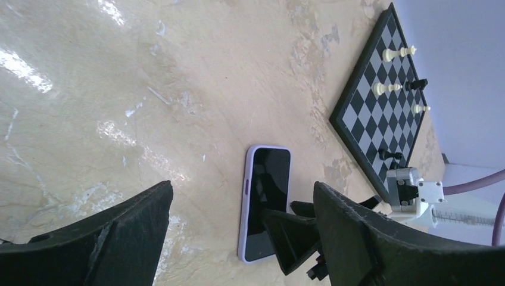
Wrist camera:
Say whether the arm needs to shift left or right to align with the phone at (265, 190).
right
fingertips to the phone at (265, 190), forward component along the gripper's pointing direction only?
9.9 centimeters
